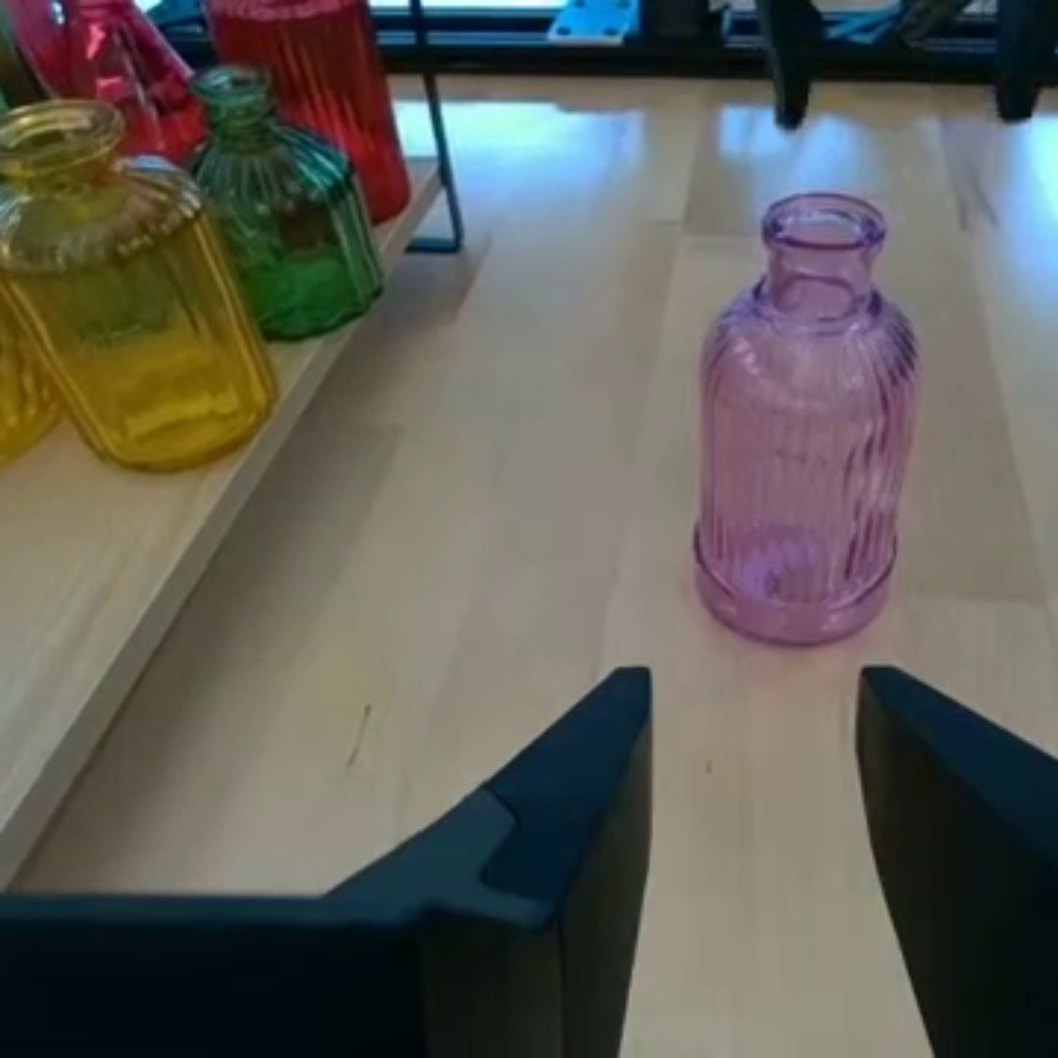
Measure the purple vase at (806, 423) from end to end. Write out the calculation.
True size ≈ 12.9 cm
Opposite edges: (798, 642), (815, 196)
Apparent size = √((815 − 798)² + (642 − 196)²) = 446 px
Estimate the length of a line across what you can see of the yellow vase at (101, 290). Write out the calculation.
True size ≈ 5.7 cm
Opposite edges: (27, 334), (210, 227)
Apparent size = √((210 − 27)² + (334 − 227)²) = 212 px
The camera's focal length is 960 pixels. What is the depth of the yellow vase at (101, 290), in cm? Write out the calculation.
Distance from the camera = focal length × true size ÷ apparent size = 960 × 5.7 ÷ 212 = 25.8 cm
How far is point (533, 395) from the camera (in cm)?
39.0
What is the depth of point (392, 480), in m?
0.36
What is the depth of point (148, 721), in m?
0.29
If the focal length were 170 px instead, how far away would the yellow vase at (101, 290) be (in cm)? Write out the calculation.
Distance from the camera = focal length × true size ÷ apparent size = 170 × 5.7 ÷ 212 = 4.6 cm
